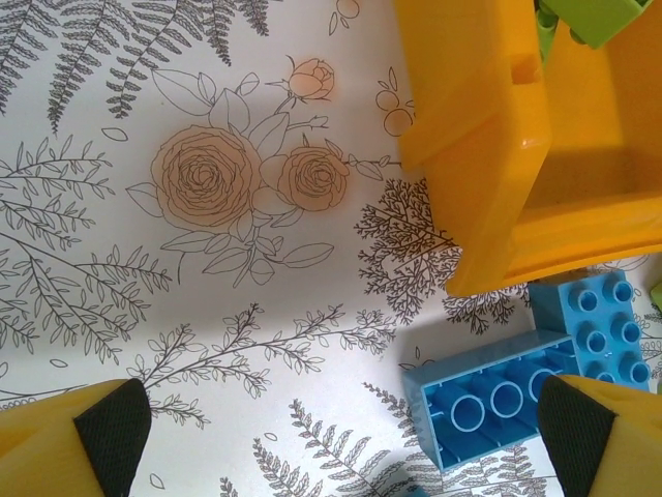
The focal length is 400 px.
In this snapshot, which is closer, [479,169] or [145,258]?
[479,169]

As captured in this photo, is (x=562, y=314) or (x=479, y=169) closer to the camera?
(x=479, y=169)

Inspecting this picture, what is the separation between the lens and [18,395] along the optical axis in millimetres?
138

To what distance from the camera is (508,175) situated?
9.7 centimetres

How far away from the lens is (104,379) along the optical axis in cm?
14.3

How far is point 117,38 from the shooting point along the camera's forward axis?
0.491ft

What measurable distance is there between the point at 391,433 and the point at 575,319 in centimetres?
8.5

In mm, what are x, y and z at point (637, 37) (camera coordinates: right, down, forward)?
(129, -90, 170)

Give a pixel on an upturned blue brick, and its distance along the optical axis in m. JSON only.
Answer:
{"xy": [486, 409], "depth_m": 0.153}

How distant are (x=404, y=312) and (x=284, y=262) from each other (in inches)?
2.07

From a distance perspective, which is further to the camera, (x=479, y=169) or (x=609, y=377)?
(x=609, y=377)

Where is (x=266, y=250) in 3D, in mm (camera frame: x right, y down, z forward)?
(-26, 0, 155)

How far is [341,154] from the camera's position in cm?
16.3

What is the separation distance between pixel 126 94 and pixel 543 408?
0.549 ft

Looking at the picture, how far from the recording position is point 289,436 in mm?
153

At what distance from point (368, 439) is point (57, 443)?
4.67 inches

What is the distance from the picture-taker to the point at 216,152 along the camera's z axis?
15.4cm

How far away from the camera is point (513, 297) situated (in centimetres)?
17.3
